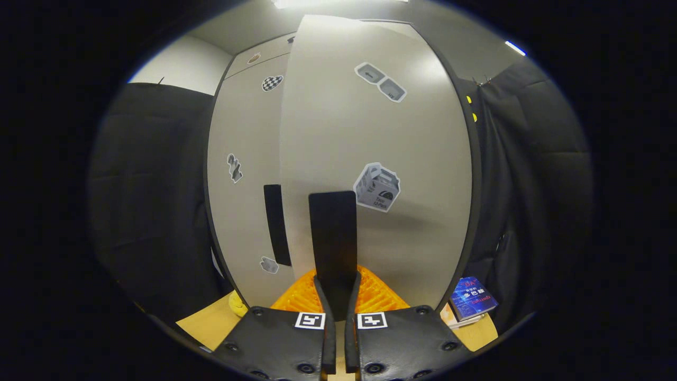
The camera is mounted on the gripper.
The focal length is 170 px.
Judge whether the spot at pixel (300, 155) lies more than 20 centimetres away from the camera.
nope
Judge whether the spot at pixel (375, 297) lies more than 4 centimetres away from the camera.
yep
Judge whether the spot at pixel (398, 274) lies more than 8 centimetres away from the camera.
yep
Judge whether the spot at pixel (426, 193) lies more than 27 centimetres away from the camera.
nope
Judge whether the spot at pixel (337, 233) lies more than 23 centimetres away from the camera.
nope
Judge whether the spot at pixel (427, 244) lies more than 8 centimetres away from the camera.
yep
